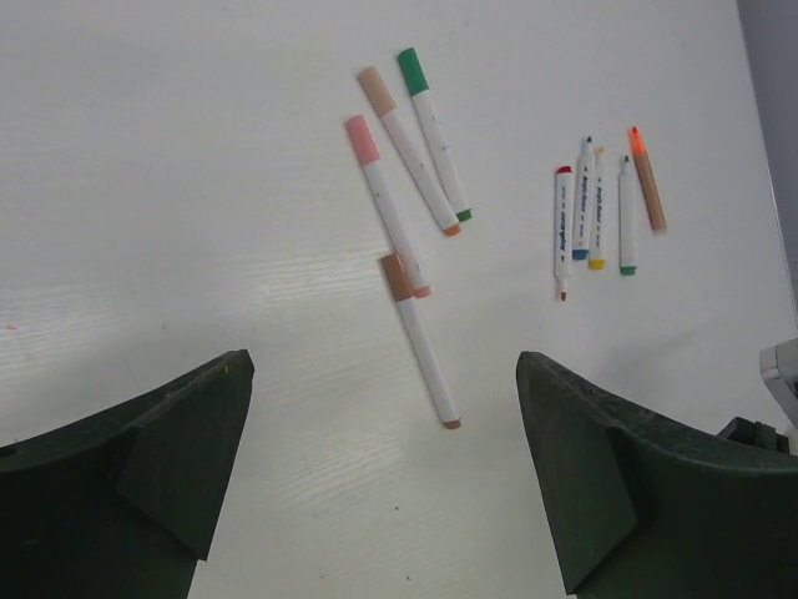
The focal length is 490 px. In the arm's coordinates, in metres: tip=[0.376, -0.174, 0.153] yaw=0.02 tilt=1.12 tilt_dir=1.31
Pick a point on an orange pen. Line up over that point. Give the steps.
Orange pen: at (639, 149)
Where the gripper would land: (267, 370)
Offset right in the image ≈ 0.337 m
Offset up in the image ≈ 0.207 m
Image right, in the arm's axes = (cos(yaw), sin(yaw)) = (cos(0.02), sin(0.02)) = (1.000, 0.020)
Image up, in the arm's axes = (-sin(yaw), cos(yaw)) = (-0.020, 1.000)
Move = offset right × image right + offset up × image up = 0.337 × (1.000, 0.020) + 0.207 × (-0.020, 1.000) = (0.333, 0.214) m
New position = tip + move = (0.376, -0.174) + (0.333, 0.214) = (0.709, 0.040) m
Length of the move = √(0.333² + 0.214²) = 0.396 m
Lined up to begin with (within 0.02 m)? 0.396 ≥ 0.02, so no
